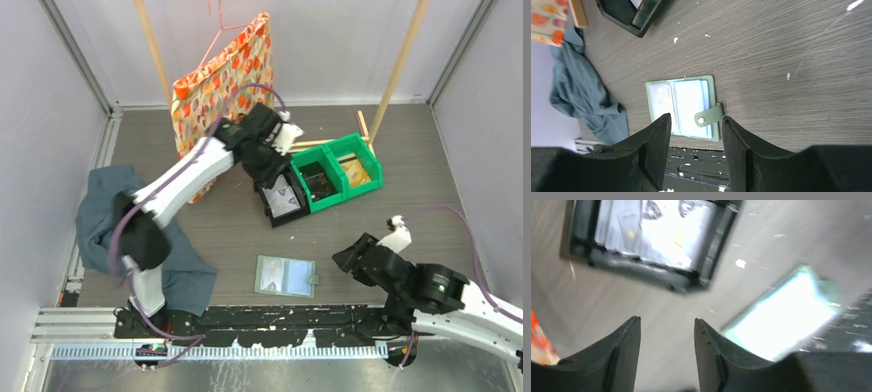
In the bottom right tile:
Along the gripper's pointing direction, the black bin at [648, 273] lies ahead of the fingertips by 0.107 m.
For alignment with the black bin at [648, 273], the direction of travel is left.
